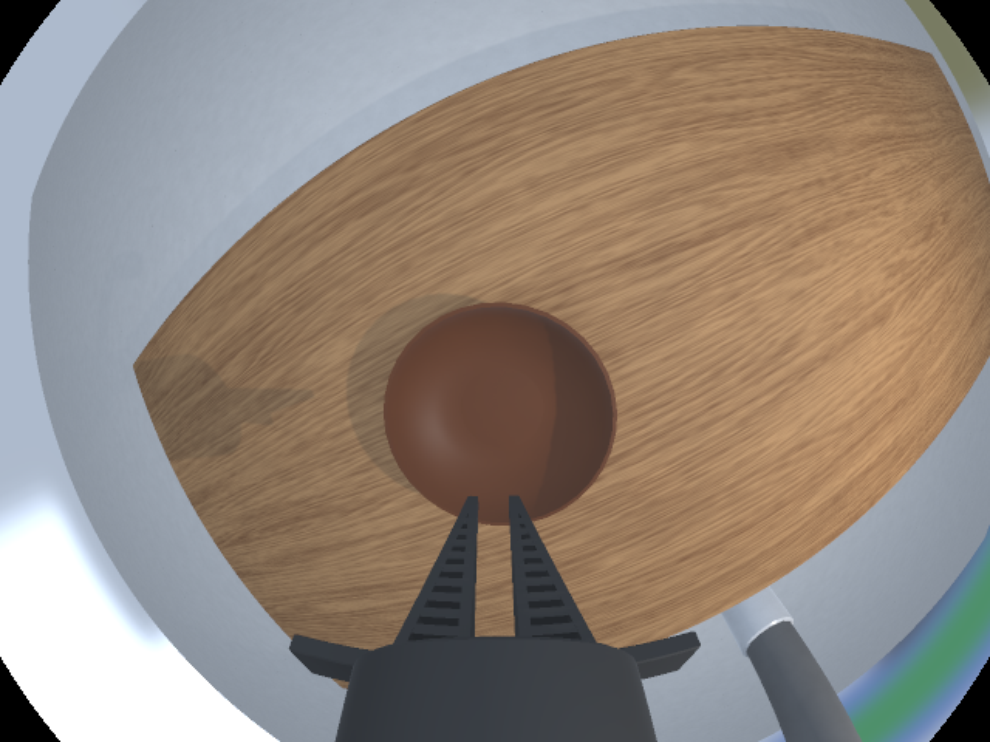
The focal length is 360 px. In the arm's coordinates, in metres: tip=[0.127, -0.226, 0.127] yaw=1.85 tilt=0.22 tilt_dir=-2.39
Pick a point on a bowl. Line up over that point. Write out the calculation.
Bowl: at (500, 411)
Where the gripper would land: (511, 407)
Gap right in the image ~ -0.009 m
Gap up in the image ~ -0.005 m
Image right, in the arm's axes = (cos(yaw), sin(yaw)) = (cos(1.85), sin(1.85)) = (-0.276, 0.961)
Image up, in the arm's axes = (-sin(yaw), cos(yaw)) = (-0.961, -0.276)
Move = gap right * image right + gap up * image up = -0.009 * (-0.276, 0.961) + (-0.005) * (-0.961, -0.276) = (0.007, -0.007) m
Goal = tip + move = (0.127, -0.226) + (0.007, -0.007) = (0.134, -0.233) m
Length of the move = sqrt(0.007**2 + (-0.007)**2) = 0.010 m
Lined up before moving (within 0.02 m)? 0.010 < 0.02, so yes
